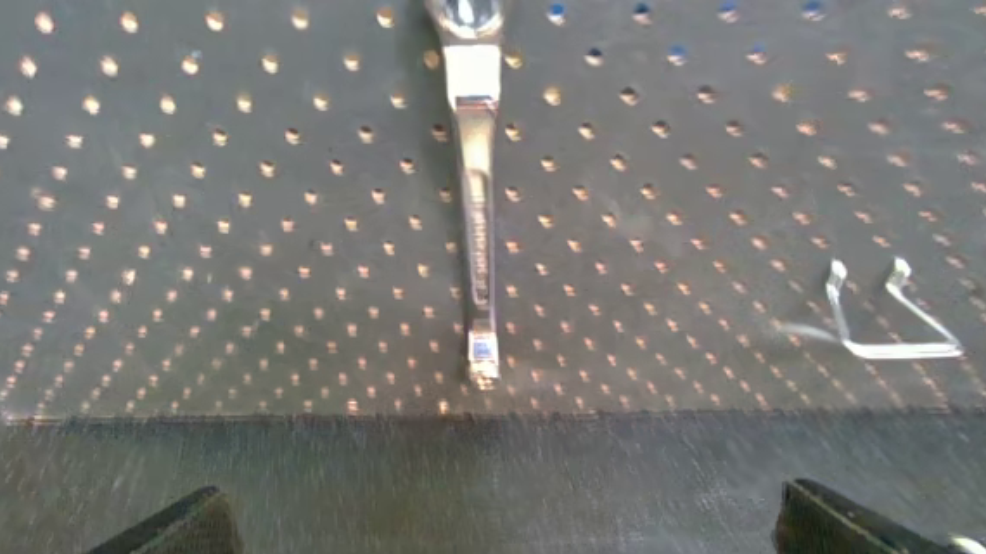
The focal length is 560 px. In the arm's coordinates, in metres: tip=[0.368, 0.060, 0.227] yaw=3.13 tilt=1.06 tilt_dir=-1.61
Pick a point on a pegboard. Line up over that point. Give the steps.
Pegboard: pixel (211, 206)
Spot straight below the gripper: below the picture
Offset right in the picture ≈ -0.117 m
Offset up in the picture ≈ 0.128 m
Picture right, in the arm's axes = (cos(yaw), sin(yaw)) = (cos(3.13), sin(3.13)) = (-1.000, 0.012)
Picture up, in the arm's axes = (-sin(yaw), cos(yaw)) = (-0.012, -1.000)
Move = offset right × picture right + offset up × picture up = -0.117 × (-1.000, 0.012) + 0.128 × (-0.012, -1.000) = (0.115, -0.129) m
New position = tip + move = (0.368, 0.060) + (0.115, -0.129) = (0.483, -0.069) m
Length of the move = √(0.115² + (-0.129)²) = 0.173 m
Already lined up (within 0.02 m)? 0.173 ≥ 0.02, so no
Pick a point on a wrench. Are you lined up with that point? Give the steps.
Wrench: pixel (476, 225)
Spot straight below the gripper: below the picture
Offset right in the picture ≈ -0.012 m
Offset up in the picture ≈ 0.126 m
Picture right, in the arm's axes = (cos(yaw), sin(yaw)) = (cos(3.13), sin(3.13)) = (-1.000, 0.012)
Picture up, in the arm's axes = (-sin(yaw), cos(yaw)) = (-0.012, -1.000)
Move = offset right × picture right + offset up × picture up = -0.012 × (-1.000, 0.012) + 0.126 × (-0.012, -1.000) = (0.010, -0.126) m
New position = tip + move = (0.368, 0.060) + (0.010, -0.126) = (0.378, -0.066) m
Length of the move = √(0.010² + (-0.126)²) = 0.126 m
Lined up (within 0.02 m)? 0.126 ≥ 0.02, so no
